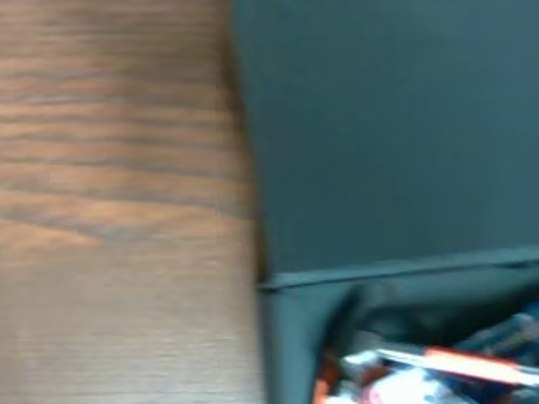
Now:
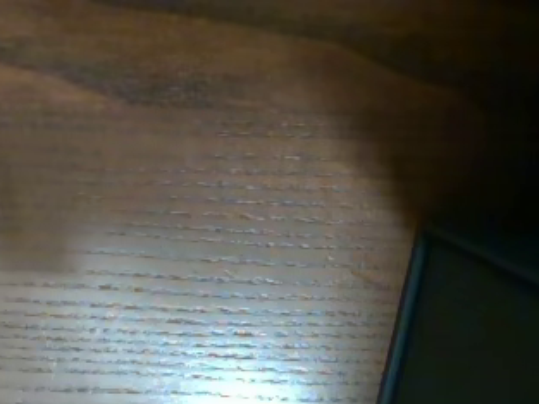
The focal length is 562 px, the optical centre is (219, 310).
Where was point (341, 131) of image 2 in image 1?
[210, 245]
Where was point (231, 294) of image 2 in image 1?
[164, 332]
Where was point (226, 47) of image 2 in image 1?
[150, 212]
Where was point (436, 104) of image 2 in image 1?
[254, 229]
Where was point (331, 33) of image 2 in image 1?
[198, 202]
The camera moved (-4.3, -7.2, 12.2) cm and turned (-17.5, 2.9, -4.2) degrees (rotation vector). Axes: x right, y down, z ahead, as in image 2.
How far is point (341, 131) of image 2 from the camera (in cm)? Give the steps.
Same point in image 1: (210, 245)
Lens distortion: small
Corrected for the turn = (210, 245) rotated by (17.5, -2.9, 4.2) degrees = (191, 57)
Disparity in x = 191 − 341 = -150 px
Pixels from centre = 191 − 219 = -28 px
Depth = (focal length × move right − pixels from centre × move ahead) / disparity = (562 × (-4.3) − (-28) × 12.2) / (-150) = (-2416.6 − (-341.6)) / (-150) = -2075 / (-150) = 13.8 cm
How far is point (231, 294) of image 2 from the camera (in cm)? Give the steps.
Same point in image 1: (164, 332)
Lens distortion: small
Corrected for the turn = (164, 332) rotated by (17.5, -2.9, 4.2) degrees = (137, 151)
Disparity in y = 151 − 294 = -143 px
Pixels from centre = 151 − 310 = -159 px
Depth = (focal length × move down − pixels from centre × move ahead) / disparity = (562 × (-7.2) − (-159) × 12.2) / (-143) = (-4046.4 − (-1939.8)) / (-143) = -2106.6 / (-143) = 14.7 cm
